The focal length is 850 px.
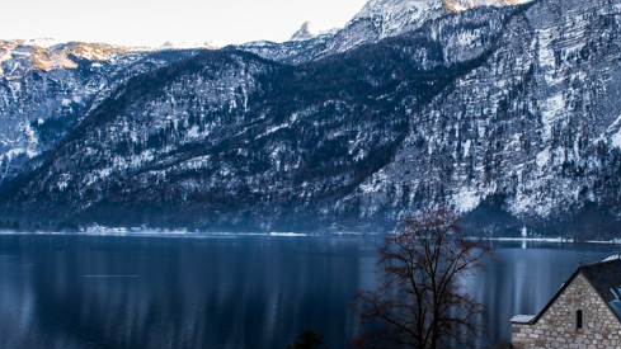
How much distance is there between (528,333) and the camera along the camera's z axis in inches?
1229

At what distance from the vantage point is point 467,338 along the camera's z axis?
255ft

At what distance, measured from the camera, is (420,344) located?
36509 millimetres

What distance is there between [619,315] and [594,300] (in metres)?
1.02

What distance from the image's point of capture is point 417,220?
41.8m

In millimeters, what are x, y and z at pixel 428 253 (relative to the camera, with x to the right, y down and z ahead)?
(5069, 3383, 36099)

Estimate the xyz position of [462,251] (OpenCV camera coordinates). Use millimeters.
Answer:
(6404, 3259, 35223)

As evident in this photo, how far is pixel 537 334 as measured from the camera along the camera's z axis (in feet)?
102

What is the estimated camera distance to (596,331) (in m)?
30.2

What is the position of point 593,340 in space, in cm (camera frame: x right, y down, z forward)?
(1041, 613, 3019)

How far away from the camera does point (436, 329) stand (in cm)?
3723

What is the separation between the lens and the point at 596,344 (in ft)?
98.8

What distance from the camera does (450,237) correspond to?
40.2 metres
